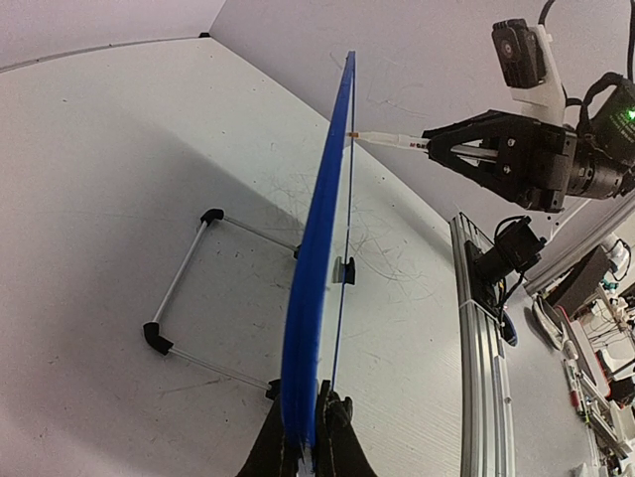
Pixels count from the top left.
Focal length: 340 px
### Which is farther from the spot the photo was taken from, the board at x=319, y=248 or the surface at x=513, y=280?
the surface at x=513, y=280

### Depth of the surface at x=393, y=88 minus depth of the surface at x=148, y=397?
around 18.7 inches

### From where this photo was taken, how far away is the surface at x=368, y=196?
around 22.3 inches

